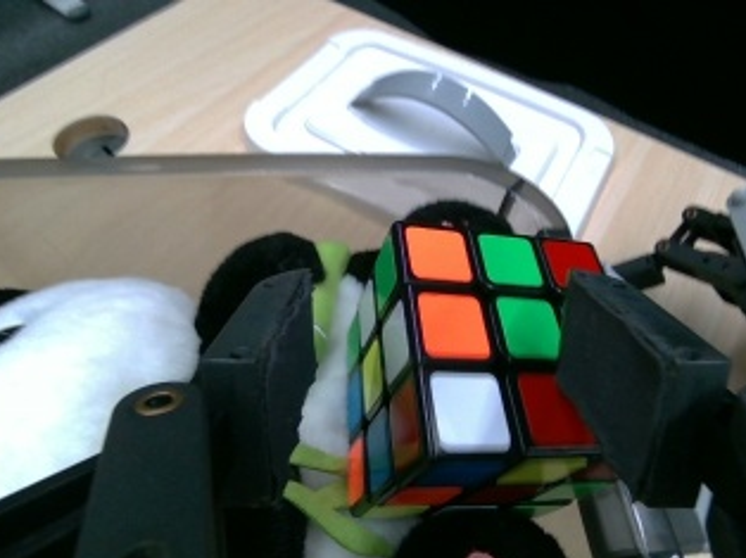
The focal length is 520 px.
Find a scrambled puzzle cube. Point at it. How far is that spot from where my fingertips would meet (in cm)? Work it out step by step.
Where the fingertips would meet: pixel (438, 319), depth ≈ 11.4 cm
Scrambled puzzle cube: pixel (469, 433), depth ≈ 10.2 cm
Forward = object depth − fingertip depth = 10.2 − 11.4 = -1.2 cm
Right of the fingertips ≈ 0.5 cm
Down from the fingertips ≈ 2.2 cm
Straight-line distance = √(forward² + right² + down²) = √((-1.2)² + 0.5² + 2.2²) = 2.6 cm
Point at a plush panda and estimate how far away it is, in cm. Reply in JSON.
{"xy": [24, 373], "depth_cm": 13.4}
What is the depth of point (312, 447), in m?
0.137
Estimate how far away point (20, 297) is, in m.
0.189
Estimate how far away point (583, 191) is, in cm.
35.4
